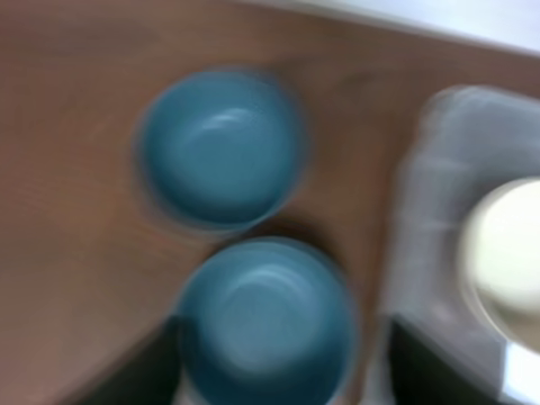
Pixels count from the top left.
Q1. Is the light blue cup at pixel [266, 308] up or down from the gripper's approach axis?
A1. Down

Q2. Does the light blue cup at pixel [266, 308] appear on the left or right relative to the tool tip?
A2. Left

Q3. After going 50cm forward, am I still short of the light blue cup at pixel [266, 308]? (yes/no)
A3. No

